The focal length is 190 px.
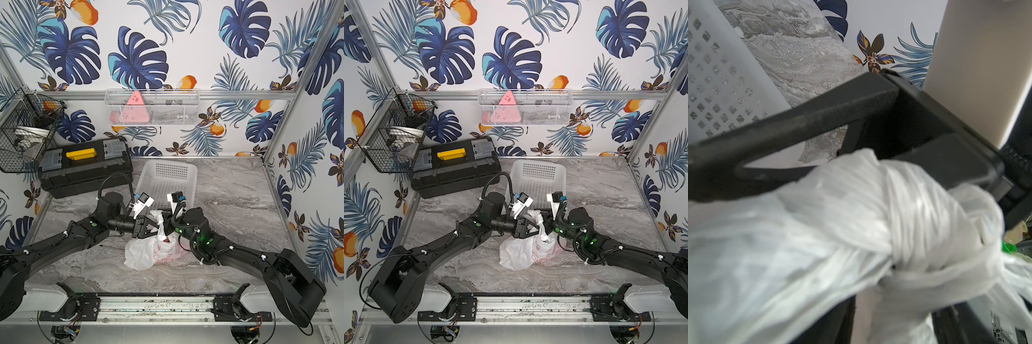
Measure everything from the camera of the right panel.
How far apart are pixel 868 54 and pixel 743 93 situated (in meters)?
0.518

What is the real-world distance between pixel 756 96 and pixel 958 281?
0.214 meters

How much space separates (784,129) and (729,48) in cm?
16.9

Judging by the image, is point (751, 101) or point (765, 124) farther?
point (751, 101)

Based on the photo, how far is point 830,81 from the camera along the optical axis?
445 mm

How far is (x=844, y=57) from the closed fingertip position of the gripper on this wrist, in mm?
554

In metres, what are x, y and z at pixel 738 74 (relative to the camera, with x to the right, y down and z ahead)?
(-0.109, -0.085, 0.196)

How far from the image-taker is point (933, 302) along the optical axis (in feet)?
0.200

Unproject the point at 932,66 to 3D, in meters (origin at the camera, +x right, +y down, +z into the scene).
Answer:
(0.040, -0.054, 0.098)

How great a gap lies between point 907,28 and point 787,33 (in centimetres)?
32.8

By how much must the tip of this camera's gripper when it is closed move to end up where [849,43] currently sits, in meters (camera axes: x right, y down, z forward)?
(-0.048, -0.432, 0.520)

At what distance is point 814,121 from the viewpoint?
0.259 ft

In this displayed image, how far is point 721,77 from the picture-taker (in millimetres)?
201

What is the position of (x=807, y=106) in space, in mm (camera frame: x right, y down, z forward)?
(-20, -24, 79)

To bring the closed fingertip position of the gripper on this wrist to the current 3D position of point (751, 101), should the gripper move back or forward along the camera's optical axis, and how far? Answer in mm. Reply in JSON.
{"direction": "forward", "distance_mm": 106}

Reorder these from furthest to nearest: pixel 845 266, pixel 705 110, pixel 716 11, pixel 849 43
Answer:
pixel 849 43, pixel 705 110, pixel 716 11, pixel 845 266

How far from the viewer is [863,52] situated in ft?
2.006

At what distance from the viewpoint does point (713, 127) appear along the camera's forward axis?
225mm

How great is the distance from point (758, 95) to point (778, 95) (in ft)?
0.054

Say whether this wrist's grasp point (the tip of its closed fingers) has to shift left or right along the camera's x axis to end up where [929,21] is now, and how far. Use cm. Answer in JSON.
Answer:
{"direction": "right", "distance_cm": 17.4}

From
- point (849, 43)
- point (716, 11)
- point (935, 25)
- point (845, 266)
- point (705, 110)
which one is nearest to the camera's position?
point (845, 266)

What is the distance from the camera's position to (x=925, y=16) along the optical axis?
0.486 meters

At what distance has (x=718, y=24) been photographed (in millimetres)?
185

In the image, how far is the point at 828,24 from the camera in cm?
53.5

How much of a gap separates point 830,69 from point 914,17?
0.937ft

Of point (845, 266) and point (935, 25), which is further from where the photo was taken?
point (935, 25)

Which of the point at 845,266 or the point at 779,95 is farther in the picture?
the point at 779,95
